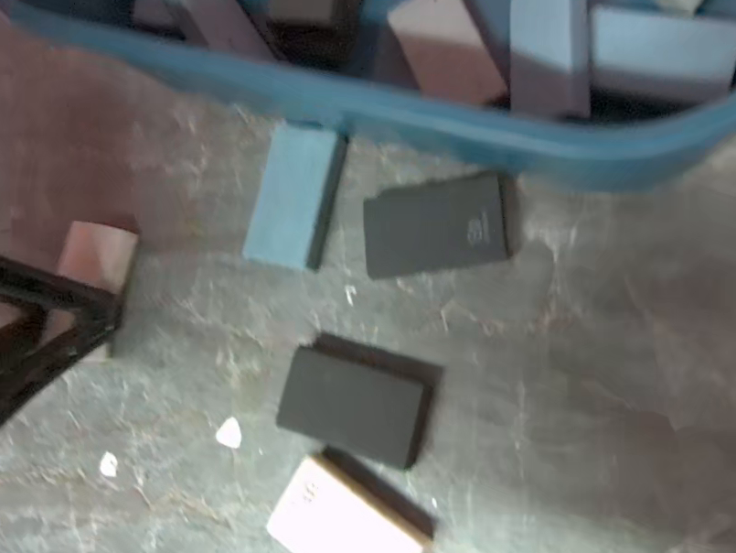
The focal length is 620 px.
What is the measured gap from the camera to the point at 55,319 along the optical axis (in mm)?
236

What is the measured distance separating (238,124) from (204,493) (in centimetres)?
12.2

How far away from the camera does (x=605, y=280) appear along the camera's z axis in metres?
0.177

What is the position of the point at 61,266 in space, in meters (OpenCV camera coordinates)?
(-0.115, -0.004, 0.252)

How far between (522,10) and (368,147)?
66 mm

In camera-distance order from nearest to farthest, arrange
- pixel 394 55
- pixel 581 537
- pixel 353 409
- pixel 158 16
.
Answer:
1. pixel 581 537
2. pixel 353 409
3. pixel 394 55
4. pixel 158 16

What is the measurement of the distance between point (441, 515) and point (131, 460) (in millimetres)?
112

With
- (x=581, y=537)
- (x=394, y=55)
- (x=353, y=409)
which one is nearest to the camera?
(x=581, y=537)

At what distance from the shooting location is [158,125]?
24.9 cm

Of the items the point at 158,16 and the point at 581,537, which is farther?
the point at 158,16

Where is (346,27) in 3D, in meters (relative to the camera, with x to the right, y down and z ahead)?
(-0.006, -0.079, 0.211)

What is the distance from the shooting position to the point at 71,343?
0.216m

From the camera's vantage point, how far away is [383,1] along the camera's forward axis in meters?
0.217

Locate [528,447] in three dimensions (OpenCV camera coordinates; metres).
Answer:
(0.048, 0.046, 0.177)

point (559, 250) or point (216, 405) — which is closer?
point (559, 250)

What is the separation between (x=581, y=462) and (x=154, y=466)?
144 millimetres

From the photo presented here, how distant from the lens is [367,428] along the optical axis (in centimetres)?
18.6

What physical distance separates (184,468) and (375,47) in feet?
0.491

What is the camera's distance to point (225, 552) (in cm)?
20.7

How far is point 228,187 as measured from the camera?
0.761 feet

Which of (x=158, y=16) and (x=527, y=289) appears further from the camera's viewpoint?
(x=158, y=16)

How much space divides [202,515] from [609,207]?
0.527ft

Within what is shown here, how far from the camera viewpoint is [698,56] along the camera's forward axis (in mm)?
163
